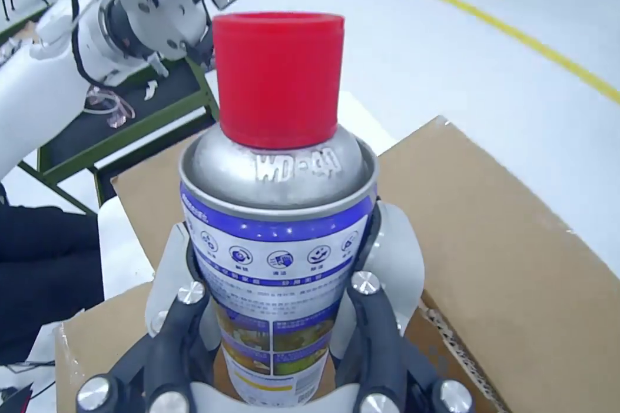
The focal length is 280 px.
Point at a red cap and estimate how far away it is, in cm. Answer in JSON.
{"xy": [277, 63], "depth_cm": 6.2}
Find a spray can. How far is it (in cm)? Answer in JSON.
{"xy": [279, 186], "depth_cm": 7.1}
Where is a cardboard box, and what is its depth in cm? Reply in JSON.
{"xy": [564, 365], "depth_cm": 17.7}
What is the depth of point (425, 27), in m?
1.61
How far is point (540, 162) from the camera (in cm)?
107.8
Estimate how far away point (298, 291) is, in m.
0.09
